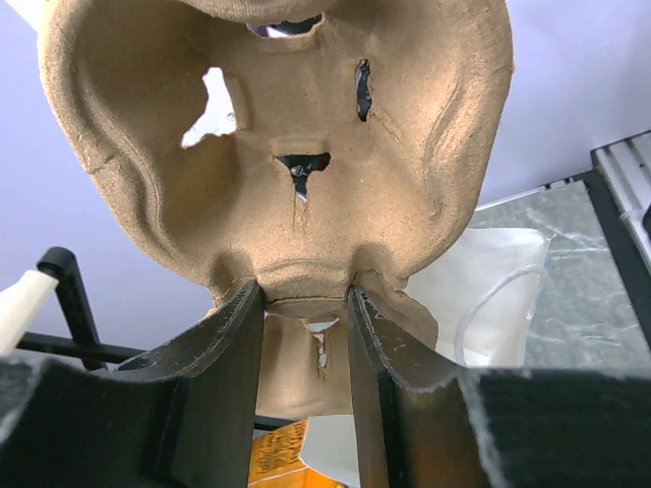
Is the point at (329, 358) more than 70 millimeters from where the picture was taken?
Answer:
Yes
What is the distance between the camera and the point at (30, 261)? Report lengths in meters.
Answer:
0.57 meters
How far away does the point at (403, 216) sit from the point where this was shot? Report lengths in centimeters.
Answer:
13 centimeters
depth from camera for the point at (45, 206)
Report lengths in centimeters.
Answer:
61 centimeters
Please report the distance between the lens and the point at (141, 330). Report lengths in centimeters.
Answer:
70 centimeters
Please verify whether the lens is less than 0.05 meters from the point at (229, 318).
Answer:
No
